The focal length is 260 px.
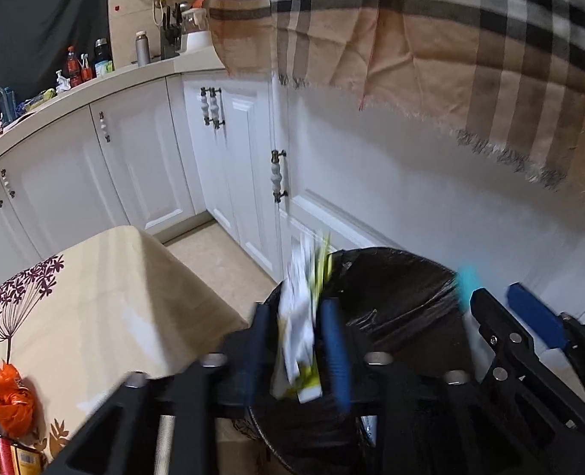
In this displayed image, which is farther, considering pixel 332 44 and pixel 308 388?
pixel 332 44

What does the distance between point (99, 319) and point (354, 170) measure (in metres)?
0.364

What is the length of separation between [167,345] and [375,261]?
0.242m

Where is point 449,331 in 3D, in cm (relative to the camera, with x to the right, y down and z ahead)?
(18.5, 10.9, 25.5)

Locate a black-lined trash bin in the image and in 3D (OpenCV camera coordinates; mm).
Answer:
[402, 282], at (137, 56, 302)

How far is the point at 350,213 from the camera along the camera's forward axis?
0.424 m

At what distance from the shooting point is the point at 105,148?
0.725 meters

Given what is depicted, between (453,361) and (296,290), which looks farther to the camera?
(453,361)

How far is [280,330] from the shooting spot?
0.108 m

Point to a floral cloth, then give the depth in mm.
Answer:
[90, 299], 163 mm

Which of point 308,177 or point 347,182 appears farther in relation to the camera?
point 308,177

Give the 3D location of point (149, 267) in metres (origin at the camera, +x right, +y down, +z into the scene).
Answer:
(-0.123, 0.025, 0.201)

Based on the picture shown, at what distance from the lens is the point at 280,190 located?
0.541 meters

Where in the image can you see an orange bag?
[13,398]

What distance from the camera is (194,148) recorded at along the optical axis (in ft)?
3.088

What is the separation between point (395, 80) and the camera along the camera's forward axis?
197 millimetres

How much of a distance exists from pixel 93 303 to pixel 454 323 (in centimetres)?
36.5

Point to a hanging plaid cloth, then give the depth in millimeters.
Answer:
(441, 43), 148 millimeters

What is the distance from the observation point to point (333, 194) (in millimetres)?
440

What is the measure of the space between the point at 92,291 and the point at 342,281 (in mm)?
267

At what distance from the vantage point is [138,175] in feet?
2.873
